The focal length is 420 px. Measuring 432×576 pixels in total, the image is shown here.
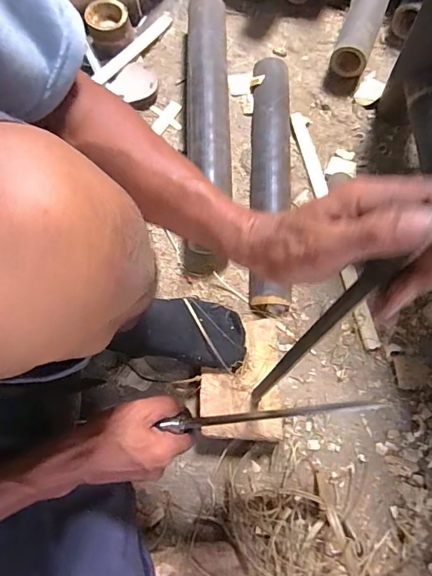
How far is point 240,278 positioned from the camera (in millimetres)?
687

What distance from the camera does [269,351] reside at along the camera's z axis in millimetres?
617

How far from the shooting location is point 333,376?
64.2cm

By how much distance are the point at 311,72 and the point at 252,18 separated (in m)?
0.169

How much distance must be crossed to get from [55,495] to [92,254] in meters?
0.312

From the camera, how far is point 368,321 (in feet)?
2.122

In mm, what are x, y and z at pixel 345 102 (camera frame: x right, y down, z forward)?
(236, -339, 769)

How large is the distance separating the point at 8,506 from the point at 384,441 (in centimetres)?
49.2

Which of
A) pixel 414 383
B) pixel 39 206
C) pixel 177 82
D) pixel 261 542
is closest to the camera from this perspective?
pixel 39 206

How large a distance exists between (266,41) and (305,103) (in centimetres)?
15.6

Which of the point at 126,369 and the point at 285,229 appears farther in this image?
the point at 126,369

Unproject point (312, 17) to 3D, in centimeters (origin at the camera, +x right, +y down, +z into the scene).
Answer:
(19.4, -54.6, 84.9)

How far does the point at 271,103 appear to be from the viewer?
730mm

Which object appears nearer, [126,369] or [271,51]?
[126,369]

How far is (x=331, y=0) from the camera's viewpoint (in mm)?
836

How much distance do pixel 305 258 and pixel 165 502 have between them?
48.0 centimetres

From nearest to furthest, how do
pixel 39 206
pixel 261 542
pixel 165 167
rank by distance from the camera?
pixel 39 206
pixel 165 167
pixel 261 542

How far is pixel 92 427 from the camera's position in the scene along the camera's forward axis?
39.1 centimetres

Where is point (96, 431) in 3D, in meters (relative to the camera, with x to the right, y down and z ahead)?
(-0.110, 0.132, 0.389)

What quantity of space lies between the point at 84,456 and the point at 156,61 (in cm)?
71.4

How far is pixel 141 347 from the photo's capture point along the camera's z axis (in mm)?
559

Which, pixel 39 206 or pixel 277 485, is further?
pixel 277 485

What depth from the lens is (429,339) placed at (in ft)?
2.113
